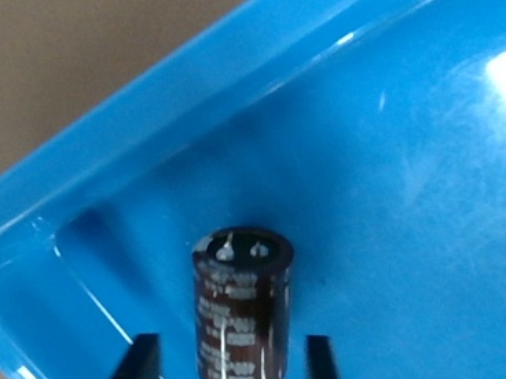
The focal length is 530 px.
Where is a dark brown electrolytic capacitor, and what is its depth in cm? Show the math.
Position in the image: (242, 264)
Edges: (195, 313), (288, 313)
Apparent size = 288 - 195 = 93 px
Actual size ~ 2.3 cm
Depth = focal length * actual size / apparent size = 530 * 2.3 / 93 = 13.1 cm
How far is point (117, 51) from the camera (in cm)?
15.8
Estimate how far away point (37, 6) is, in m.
0.156
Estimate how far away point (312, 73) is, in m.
0.147
